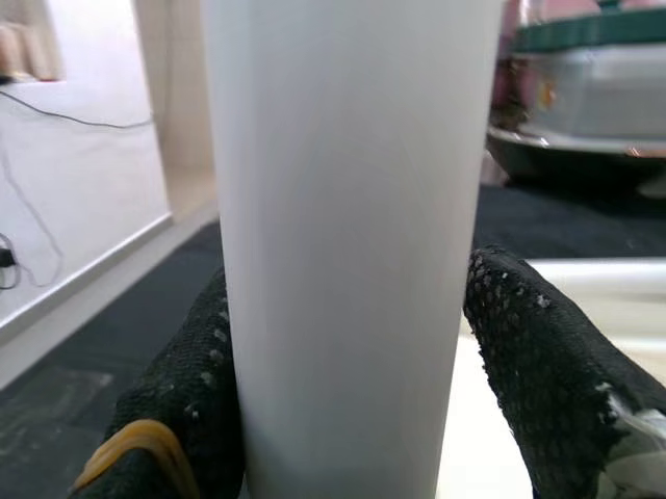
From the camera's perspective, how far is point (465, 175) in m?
0.057

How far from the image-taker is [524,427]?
67 millimetres

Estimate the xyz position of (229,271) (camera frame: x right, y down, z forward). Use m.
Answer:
(-0.015, 0.004, 0.060)

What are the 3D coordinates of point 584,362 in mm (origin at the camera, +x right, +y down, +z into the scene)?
(36, 17, 60)

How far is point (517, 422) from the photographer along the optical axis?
6.9 cm

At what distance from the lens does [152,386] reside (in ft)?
0.189

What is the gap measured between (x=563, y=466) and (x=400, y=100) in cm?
5.6

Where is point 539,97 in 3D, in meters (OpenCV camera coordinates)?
(0.334, -0.242, 0.675)

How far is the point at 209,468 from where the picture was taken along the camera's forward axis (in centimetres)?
5.8

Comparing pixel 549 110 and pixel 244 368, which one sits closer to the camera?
pixel 244 368

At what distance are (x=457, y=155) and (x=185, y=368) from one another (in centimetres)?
4.8

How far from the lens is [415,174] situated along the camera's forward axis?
2.12 inches

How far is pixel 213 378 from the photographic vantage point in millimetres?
62

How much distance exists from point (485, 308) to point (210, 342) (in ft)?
0.170

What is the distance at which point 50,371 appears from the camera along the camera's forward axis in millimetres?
307

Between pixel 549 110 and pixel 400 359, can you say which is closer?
pixel 400 359

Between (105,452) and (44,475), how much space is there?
246 mm

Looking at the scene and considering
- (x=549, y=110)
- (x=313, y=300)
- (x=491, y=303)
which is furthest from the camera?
(x=549, y=110)

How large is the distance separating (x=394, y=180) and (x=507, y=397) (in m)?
0.046

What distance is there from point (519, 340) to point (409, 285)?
2.8cm

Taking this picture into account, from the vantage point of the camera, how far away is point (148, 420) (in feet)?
0.178

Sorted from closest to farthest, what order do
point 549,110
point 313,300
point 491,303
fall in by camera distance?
point 313,300, point 491,303, point 549,110
